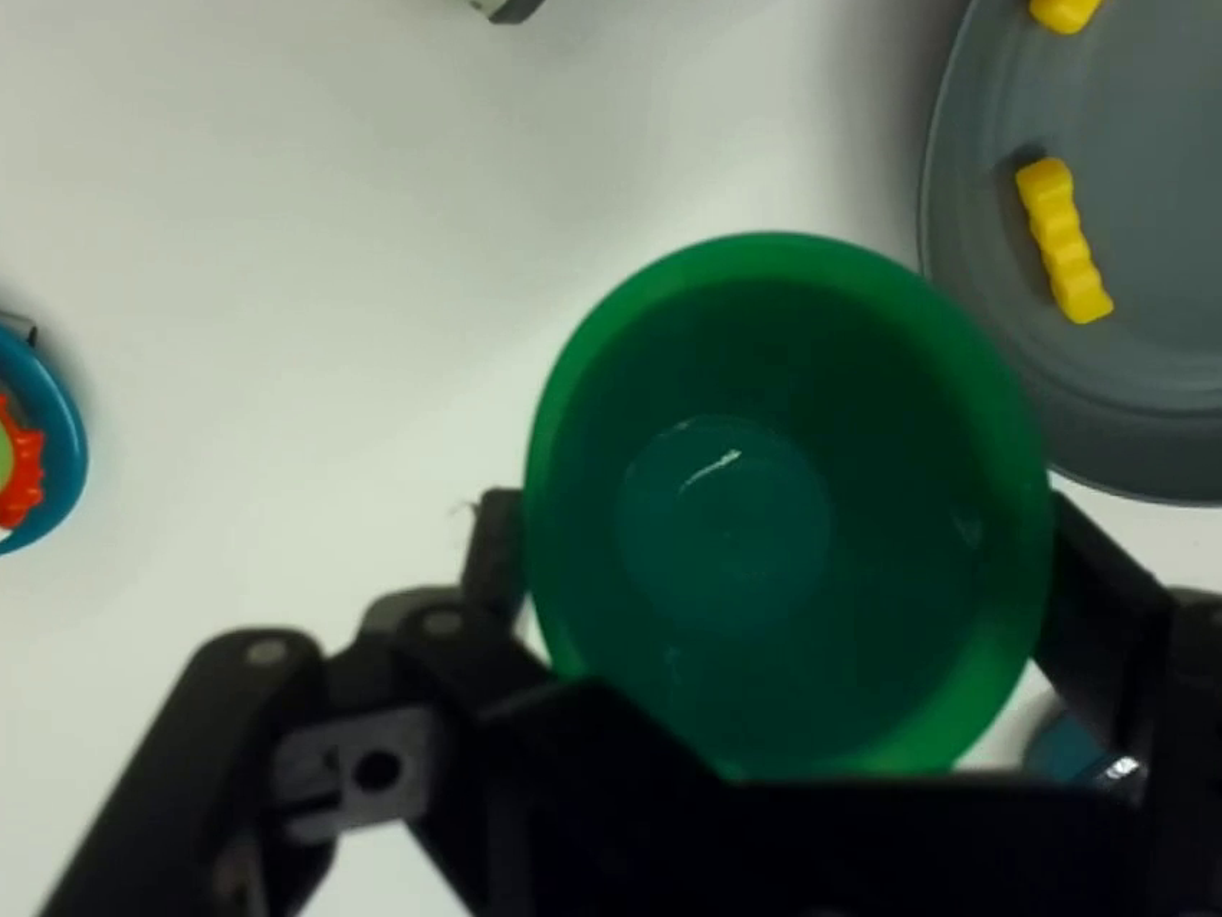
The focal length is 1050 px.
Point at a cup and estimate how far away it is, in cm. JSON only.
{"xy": [788, 686], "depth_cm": 16.7}
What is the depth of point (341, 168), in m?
0.274
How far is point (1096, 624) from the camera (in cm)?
13.4
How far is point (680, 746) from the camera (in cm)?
9.2
